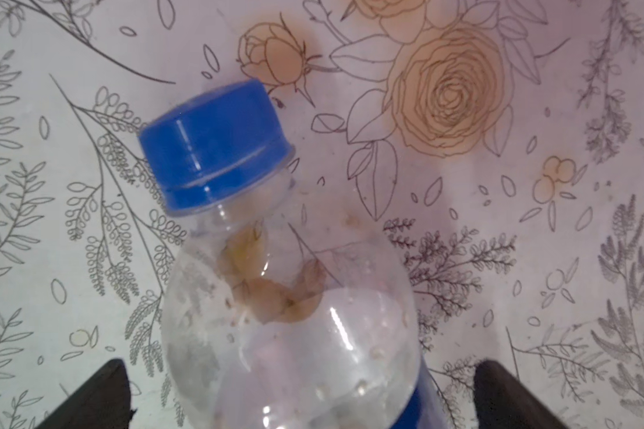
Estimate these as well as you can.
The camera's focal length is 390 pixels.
(1) Please say which way the blue cap at pixel x=213, y=144 must be moved horizontally for it to be centred in this photo.
Solution: Right
(2) Express, in the camera's frame, the shift needed to bring the blue cap at pixel x=213, y=144 to the location of the Pocari Sweat bottle at pixel x=303, y=382: left/right, up/down, forward/back.
Solution: Right 0.7 inches, down 1.8 inches, forward 0.1 inches
